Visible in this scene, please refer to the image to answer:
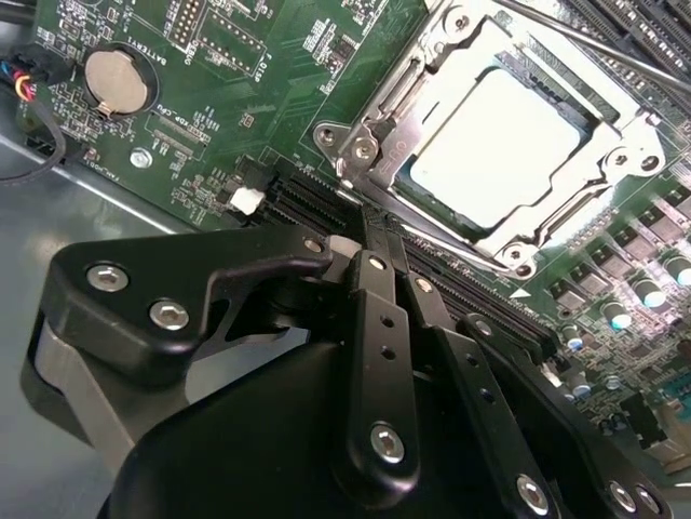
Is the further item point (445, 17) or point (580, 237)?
point (580, 237)

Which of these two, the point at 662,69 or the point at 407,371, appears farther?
the point at 662,69

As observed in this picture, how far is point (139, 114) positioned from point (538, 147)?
0.134 metres

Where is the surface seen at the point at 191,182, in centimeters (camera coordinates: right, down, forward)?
(-5.7, -2.8, 16.1)

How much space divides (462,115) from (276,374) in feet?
0.322

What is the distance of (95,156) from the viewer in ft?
0.517

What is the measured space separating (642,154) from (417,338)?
10.2cm

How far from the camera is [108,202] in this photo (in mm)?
158

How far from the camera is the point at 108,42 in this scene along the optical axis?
0.135m

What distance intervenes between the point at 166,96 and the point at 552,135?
0.414ft

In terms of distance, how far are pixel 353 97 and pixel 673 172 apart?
111 mm

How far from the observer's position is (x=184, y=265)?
0.267 ft

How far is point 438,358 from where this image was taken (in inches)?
3.72

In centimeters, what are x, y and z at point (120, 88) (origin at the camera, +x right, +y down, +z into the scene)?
(-7.2, -5.5, 13.7)

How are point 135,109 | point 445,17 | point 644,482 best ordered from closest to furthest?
point 644,482 < point 445,17 < point 135,109

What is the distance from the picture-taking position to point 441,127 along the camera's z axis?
0.135 metres

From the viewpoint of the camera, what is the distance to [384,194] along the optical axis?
15.6 cm

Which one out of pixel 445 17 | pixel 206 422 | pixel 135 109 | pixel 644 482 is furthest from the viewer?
pixel 135 109

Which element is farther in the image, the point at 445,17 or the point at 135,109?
the point at 135,109

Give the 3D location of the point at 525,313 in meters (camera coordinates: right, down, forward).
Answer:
(0.078, 0.024, 0.184)

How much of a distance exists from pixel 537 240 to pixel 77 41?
17.1 centimetres

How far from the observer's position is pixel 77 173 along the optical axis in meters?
0.157

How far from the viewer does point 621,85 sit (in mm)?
129
